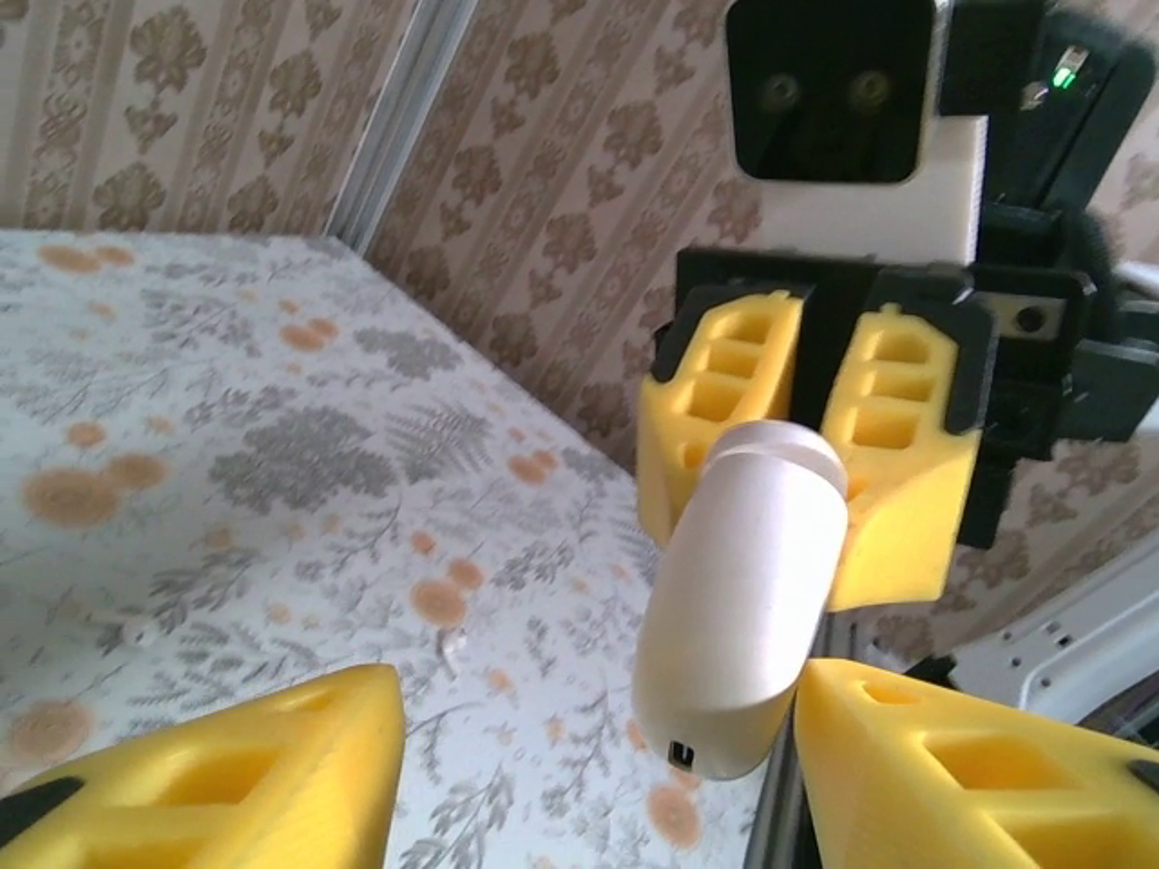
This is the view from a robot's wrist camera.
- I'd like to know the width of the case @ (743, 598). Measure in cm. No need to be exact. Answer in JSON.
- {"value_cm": 2}
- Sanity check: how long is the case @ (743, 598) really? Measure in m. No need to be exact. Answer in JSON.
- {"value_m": 0.05}
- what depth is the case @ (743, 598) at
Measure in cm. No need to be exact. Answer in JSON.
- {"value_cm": 8}
